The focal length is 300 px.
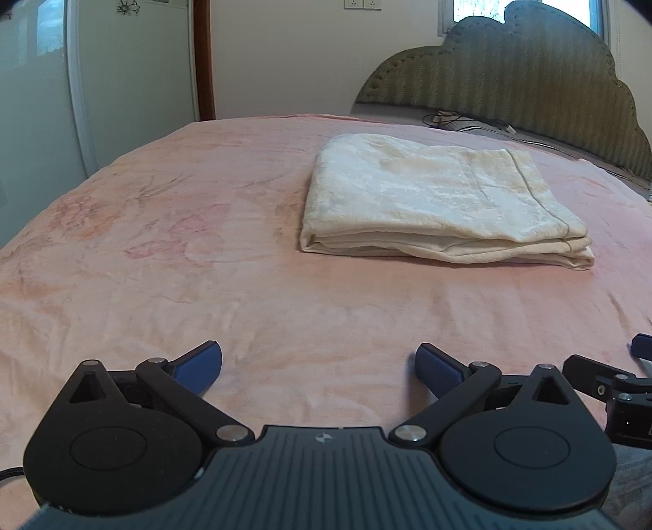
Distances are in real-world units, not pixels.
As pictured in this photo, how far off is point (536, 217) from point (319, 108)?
1.43 meters

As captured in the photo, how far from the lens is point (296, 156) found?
396 millimetres

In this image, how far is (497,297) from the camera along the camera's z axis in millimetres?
173

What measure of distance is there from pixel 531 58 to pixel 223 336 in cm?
176.9

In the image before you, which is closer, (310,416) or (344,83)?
(310,416)

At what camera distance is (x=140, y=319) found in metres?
0.16

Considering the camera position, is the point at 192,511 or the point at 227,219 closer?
the point at 192,511

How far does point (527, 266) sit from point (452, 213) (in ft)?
0.25

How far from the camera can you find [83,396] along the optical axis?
6.8cm

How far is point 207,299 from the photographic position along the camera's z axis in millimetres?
175

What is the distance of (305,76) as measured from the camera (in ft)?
4.18

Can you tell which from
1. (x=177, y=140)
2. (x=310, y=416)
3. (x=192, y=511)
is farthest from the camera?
(x=177, y=140)

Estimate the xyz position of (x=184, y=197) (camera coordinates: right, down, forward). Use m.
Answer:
(-0.150, -0.084, 0.293)

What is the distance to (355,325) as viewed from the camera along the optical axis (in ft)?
0.52

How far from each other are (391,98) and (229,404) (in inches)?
58.48

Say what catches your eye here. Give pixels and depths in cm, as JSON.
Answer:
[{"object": "pink bedspread", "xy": [162, 244], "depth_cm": 22.7}, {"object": "cream pants", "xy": [440, 200], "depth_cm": 22.1}]

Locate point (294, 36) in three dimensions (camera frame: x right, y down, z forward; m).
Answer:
(-0.152, -1.180, 1.149)

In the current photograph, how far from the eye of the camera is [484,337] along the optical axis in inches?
5.83
